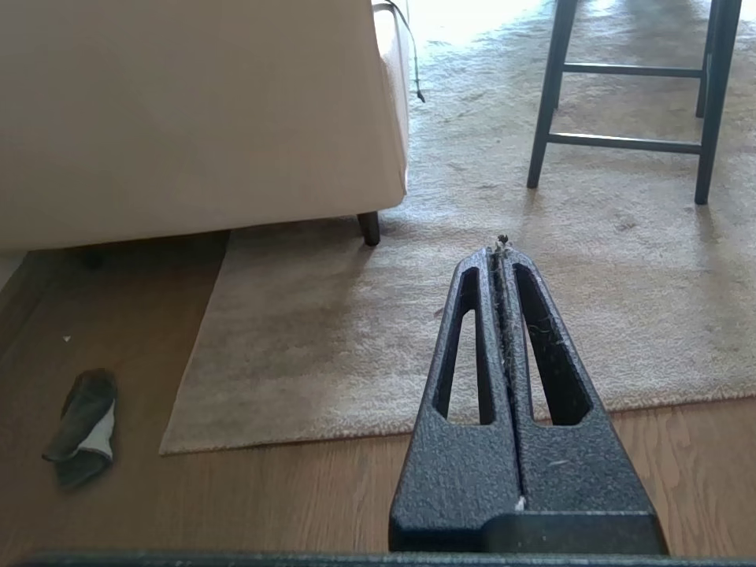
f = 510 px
- the cloth physical width: 9.8 cm
- straight-line distance the rug to the cloth: 100.9 cm
- the cloth size along longest axis: 20.8 cm
